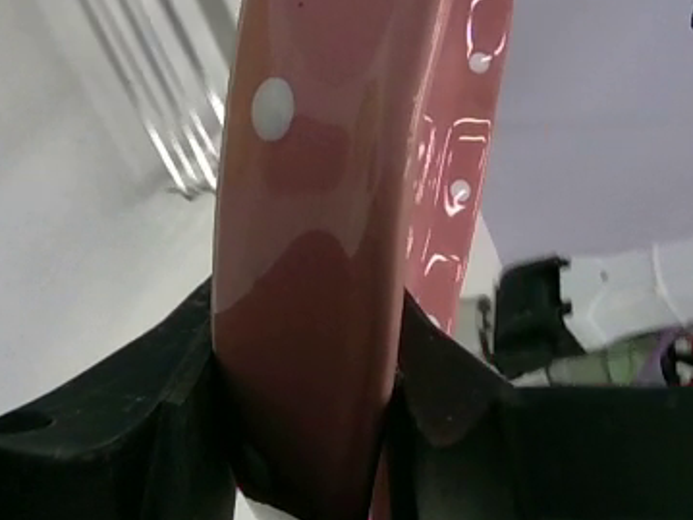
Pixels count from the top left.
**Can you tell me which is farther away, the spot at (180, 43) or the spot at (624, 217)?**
the spot at (624, 217)

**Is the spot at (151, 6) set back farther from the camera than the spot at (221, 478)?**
yes

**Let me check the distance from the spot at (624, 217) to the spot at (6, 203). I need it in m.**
~0.768 m

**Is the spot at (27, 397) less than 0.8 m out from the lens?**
yes

